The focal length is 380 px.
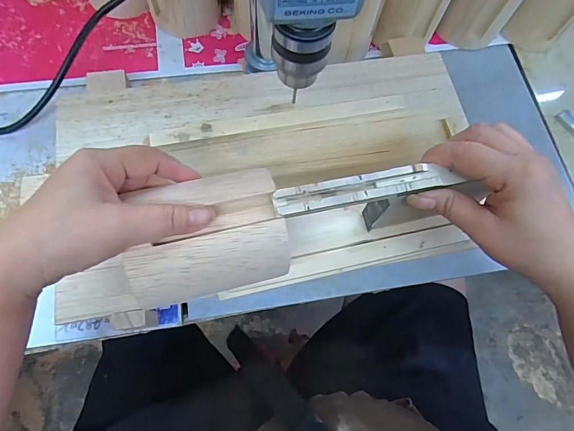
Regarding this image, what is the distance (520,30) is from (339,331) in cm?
41.1

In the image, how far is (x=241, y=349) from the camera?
404 millimetres

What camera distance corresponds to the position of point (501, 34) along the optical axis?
44.3cm

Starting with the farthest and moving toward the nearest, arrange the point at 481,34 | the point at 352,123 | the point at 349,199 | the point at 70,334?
the point at 481,34
the point at 352,123
the point at 70,334
the point at 349,199

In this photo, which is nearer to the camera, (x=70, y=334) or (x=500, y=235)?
(x=500, y=235)

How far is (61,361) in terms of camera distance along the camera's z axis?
93.2 centimetres

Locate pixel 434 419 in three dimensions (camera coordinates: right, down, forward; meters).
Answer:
(0.146, 0.202, 0.371)

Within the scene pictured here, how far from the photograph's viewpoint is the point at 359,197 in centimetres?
24.3

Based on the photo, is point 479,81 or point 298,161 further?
point 479,81

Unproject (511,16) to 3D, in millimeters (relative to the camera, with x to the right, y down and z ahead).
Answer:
(248, -220, 416)

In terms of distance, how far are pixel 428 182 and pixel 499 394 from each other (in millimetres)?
970

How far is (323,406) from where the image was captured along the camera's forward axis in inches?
12.68

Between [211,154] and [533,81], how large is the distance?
1.232 feet

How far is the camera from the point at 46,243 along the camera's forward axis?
0.186 metres

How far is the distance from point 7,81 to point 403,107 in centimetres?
41.1

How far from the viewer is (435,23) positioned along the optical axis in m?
0.409

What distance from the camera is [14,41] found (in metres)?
0.414

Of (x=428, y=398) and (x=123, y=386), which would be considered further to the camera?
(x=123, y=386)

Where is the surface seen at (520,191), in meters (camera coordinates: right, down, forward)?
(0.136, -0.014, 0.219)

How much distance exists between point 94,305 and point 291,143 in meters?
0.218

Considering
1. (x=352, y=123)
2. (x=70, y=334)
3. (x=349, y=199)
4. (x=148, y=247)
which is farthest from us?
(x=352, y=123)

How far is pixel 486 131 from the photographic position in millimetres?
246

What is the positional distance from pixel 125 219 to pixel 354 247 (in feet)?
0.592
